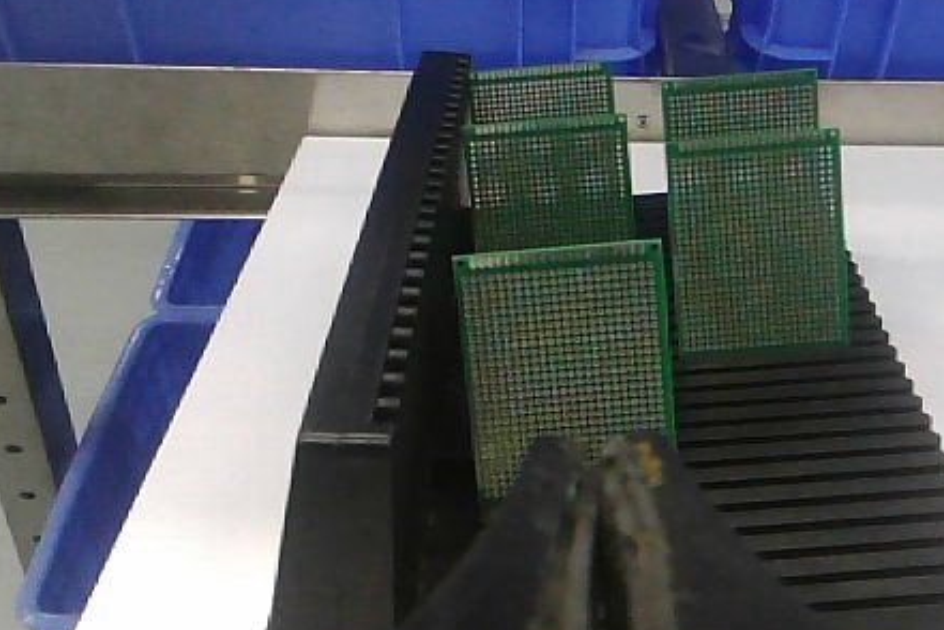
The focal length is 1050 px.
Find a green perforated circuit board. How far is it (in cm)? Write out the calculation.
Position in the image: (561, 324)
Edges: (466, 379), (671, 357)
Size in pixels = √((671 - 466)² + (379 - 357)²) = 206 px
Physical size ≈ 6.0 cm
Depth = focal length × physical size / size in pixels = 1050 × 6.0 / 206 = 30.6 cm
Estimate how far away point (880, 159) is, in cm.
58.3
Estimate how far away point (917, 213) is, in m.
0.530
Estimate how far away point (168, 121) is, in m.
0.580
